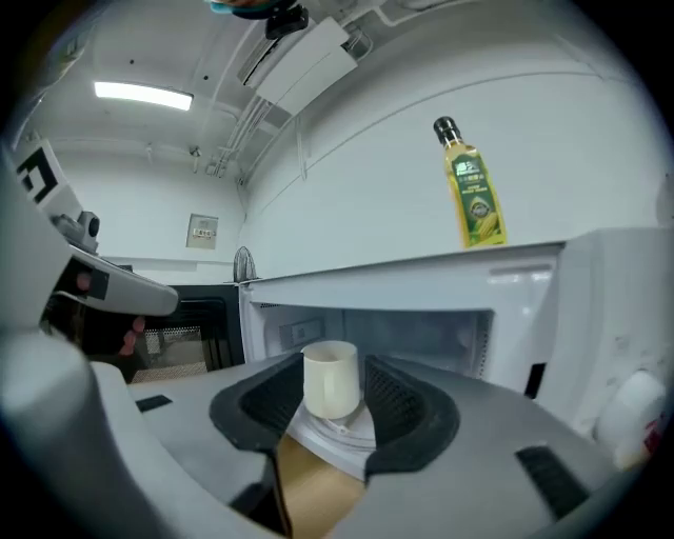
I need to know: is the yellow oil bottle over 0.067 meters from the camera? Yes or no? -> yes
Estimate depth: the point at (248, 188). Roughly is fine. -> 2.38 meters
